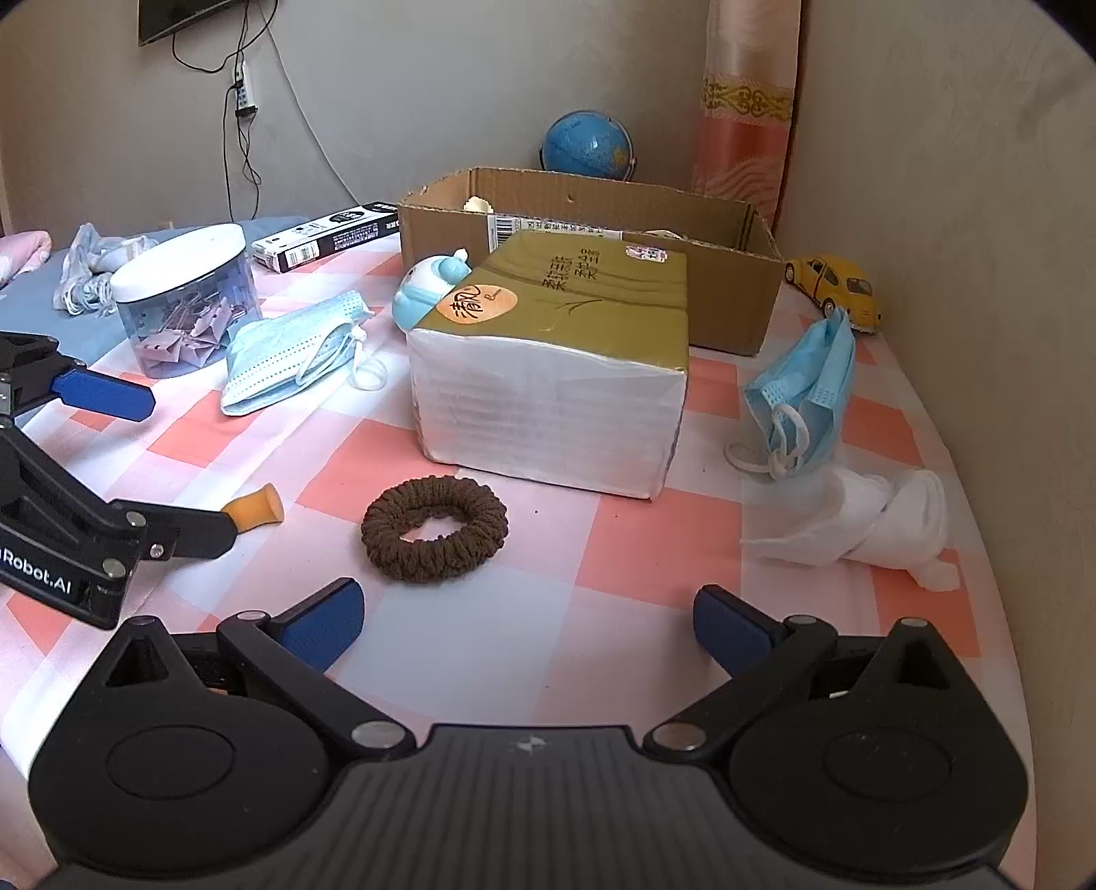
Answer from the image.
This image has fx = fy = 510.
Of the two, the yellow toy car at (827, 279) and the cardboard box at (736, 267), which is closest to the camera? cardboard box
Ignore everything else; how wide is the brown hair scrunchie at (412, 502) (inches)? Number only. 1.9
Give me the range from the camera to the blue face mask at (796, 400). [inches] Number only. 6.9
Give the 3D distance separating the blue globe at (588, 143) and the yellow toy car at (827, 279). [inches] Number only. 30.8
